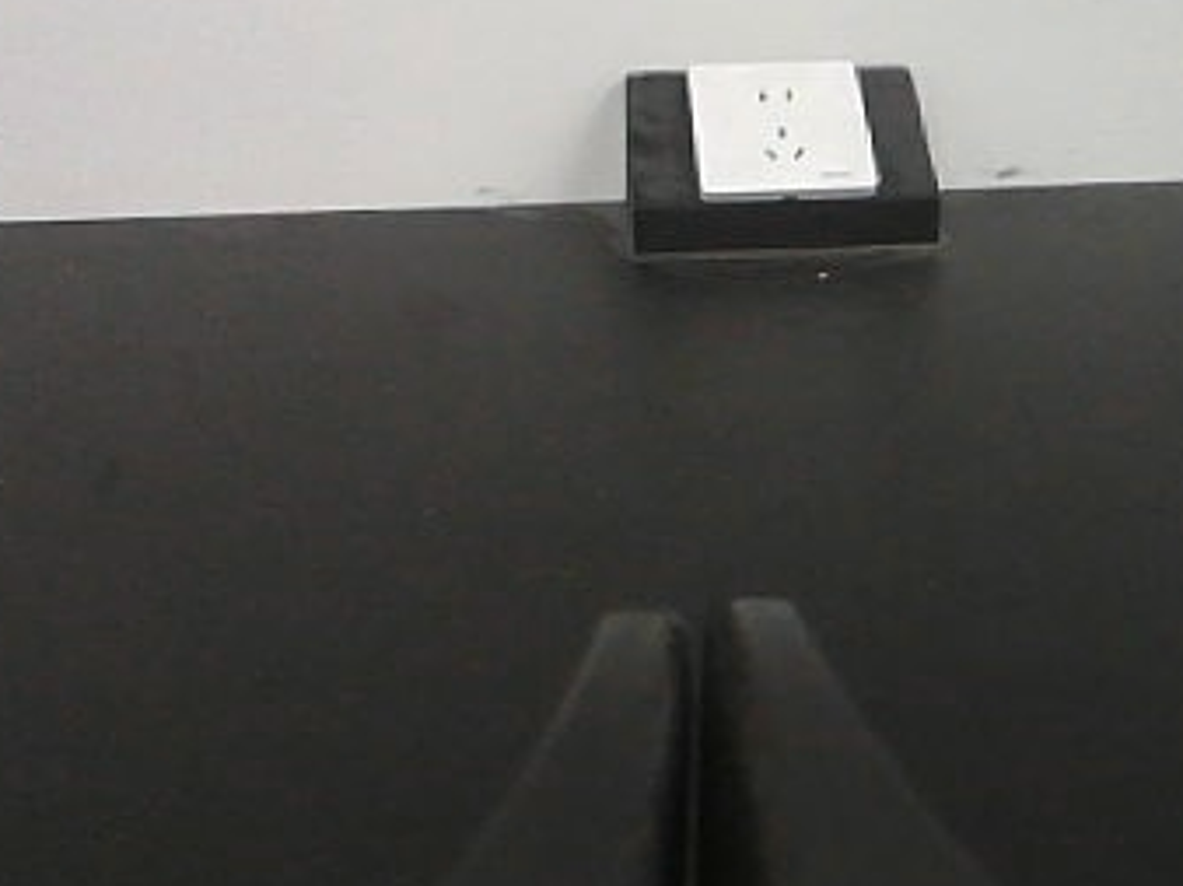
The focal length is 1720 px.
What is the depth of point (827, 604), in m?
0.507
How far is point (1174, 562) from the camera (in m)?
0.531
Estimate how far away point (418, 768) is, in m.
0.432
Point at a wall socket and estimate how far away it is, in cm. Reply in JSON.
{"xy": [782, 131], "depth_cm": 83.1}
